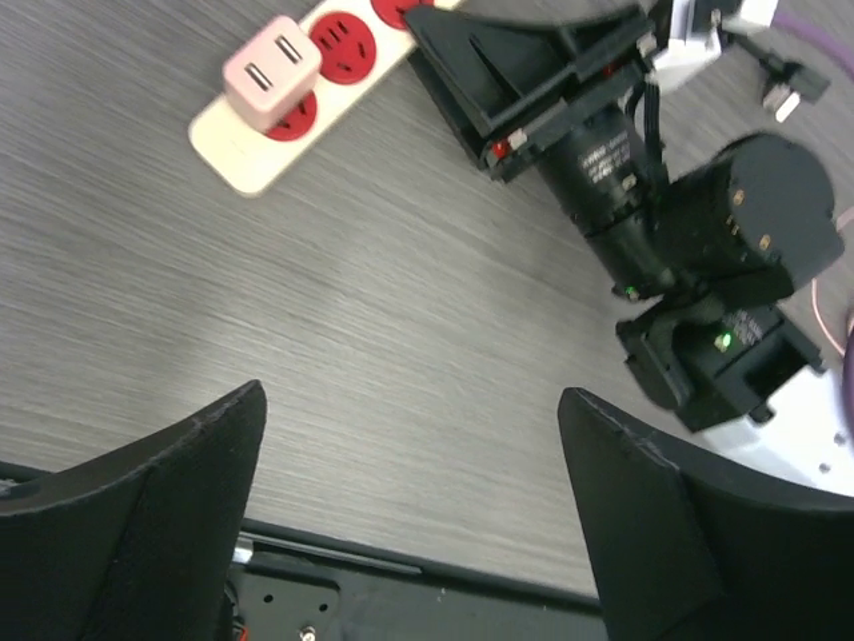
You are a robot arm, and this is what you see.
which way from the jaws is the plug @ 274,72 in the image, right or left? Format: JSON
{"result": "left"}

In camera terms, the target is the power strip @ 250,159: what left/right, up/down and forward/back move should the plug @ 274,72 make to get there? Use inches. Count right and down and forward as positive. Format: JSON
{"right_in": -0.9, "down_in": 1.3, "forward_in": 1.3}

